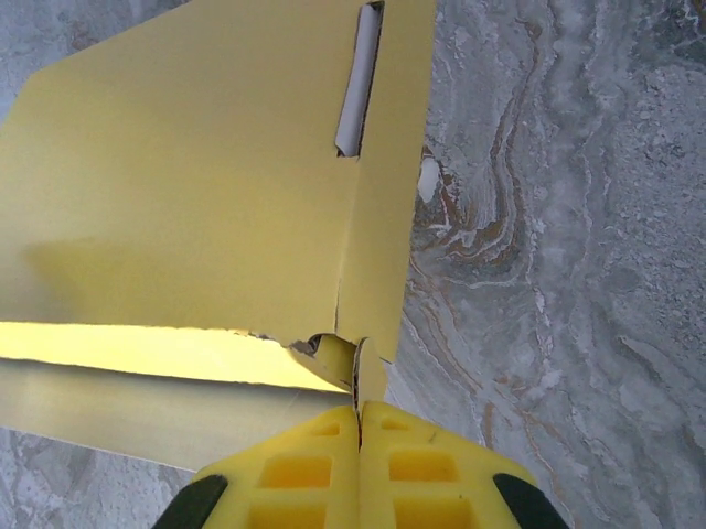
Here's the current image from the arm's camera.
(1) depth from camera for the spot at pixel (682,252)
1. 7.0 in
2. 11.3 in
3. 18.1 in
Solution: 1
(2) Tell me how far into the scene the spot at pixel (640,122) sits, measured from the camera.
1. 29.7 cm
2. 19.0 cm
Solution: 2
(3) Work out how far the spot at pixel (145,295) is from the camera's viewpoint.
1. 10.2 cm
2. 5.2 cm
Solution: 1
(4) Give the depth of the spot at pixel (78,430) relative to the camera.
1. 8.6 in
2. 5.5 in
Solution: 2
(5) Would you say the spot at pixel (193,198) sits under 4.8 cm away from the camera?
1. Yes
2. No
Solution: 2
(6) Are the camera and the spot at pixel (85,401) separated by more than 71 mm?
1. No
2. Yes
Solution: 2
